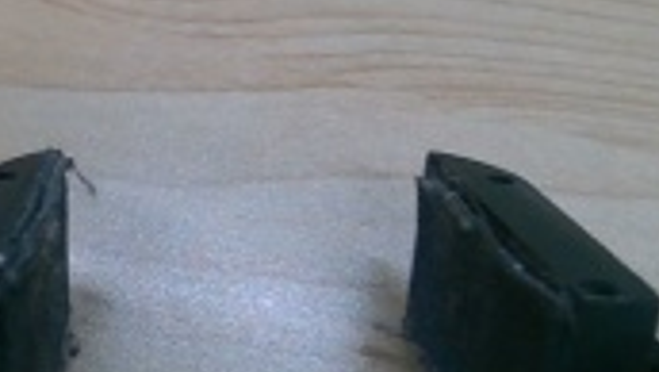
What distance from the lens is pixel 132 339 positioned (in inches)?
4.09

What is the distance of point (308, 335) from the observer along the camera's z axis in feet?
0.356

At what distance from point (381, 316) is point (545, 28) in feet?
0.192

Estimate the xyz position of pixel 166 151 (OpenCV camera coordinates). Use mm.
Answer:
(-24, -5, 119)

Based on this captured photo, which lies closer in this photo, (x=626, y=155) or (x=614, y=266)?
(x=614, y=266)

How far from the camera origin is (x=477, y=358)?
0.283 ft

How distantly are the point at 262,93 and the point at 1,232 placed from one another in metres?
0.058

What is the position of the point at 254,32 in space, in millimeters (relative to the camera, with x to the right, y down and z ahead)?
(-12, -24, 132)

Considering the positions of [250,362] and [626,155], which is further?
[626,155]

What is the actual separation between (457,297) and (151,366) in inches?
1.54

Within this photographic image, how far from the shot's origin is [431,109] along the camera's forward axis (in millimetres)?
130

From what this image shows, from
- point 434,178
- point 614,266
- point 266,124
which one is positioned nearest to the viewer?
point 614,266

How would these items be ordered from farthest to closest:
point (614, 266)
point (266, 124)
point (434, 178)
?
point (266, 124)
point (434, 178)
point (614, 266)

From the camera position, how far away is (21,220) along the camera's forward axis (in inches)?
3.06

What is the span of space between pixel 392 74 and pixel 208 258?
0.139 ft

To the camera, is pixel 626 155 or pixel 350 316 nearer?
pixel 350 316

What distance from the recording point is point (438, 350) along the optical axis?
0.338 ft

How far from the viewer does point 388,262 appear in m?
0.116

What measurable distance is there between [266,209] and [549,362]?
0.051 meters

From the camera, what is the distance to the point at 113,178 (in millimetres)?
115

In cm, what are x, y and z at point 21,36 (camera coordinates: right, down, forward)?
(-4.8, -2.4, 12.5)

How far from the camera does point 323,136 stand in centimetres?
12.4

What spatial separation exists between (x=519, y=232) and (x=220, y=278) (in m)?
0.043
